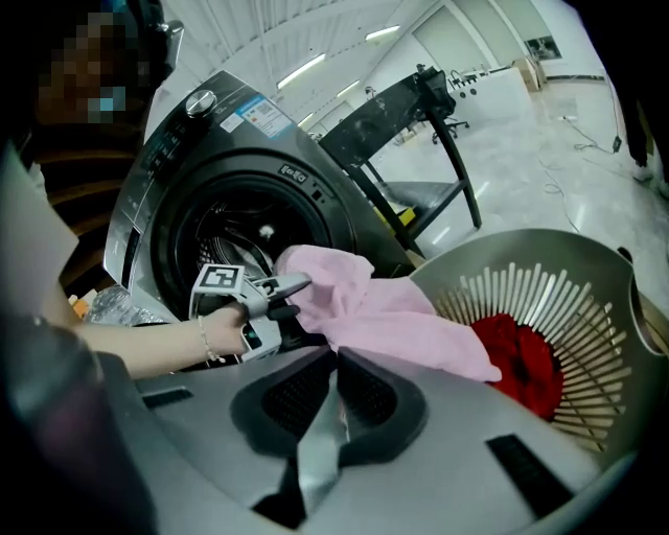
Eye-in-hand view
With the spot at (228, 306) set to zero depth, the spot at (322, 192) sits at 5.2in.
Taking depth into account, the spot at (228, 306) and the spot at (422, 137) are 157.6in apart.
The spot at (423, 275) is at a depth of 8.4in.
In this image, the spot at (422, 137) is behind the spot at (216, 187) by roughly 84.4in.
The spot at (293, 180) lies at roughly 11.8in from the camera.
The distance separating the spot at (293, 180) and the spot at (245, 183) is roughly 3.9in.
The z-distance from the camera to the spot at (245, 183) is 10.7in.
The distance separating the spot at (322, 192) and the spot at (423, 275) is roughly 10.5in.
